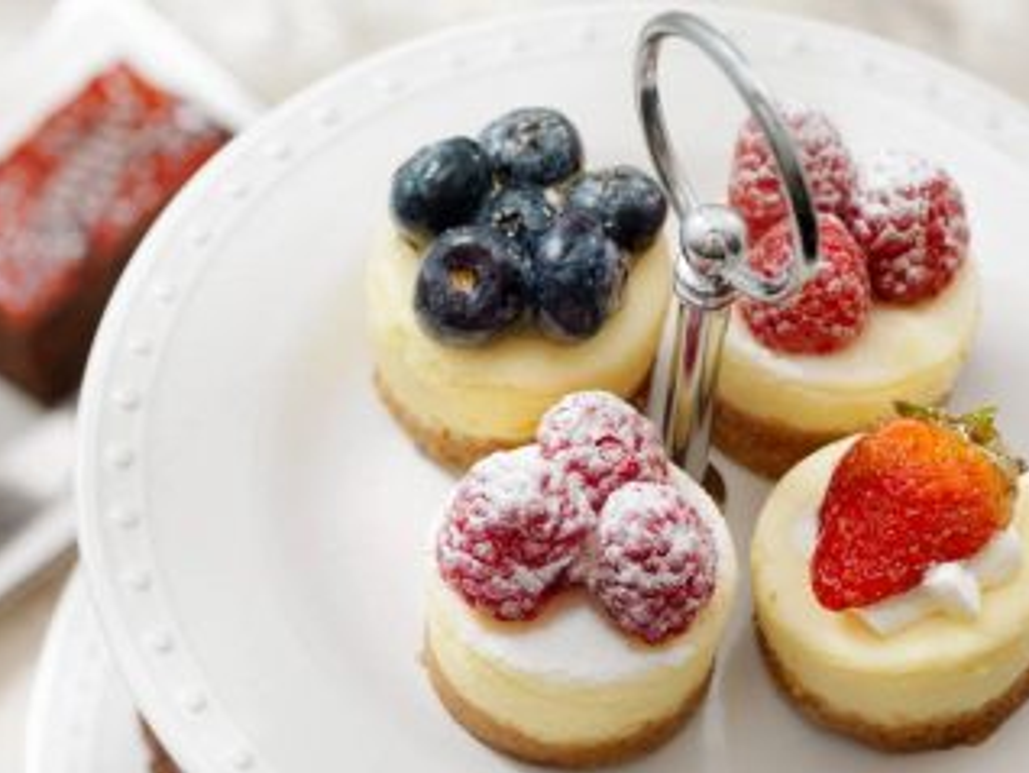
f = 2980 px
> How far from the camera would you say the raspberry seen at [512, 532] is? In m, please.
0.446 m
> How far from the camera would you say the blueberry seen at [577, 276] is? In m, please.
0.473 m
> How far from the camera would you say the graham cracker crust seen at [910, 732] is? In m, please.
0.471 m
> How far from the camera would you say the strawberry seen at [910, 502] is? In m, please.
0.456 m
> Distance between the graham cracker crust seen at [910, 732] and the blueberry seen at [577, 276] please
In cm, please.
8.9 cm
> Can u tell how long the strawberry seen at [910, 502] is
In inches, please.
1.5 in
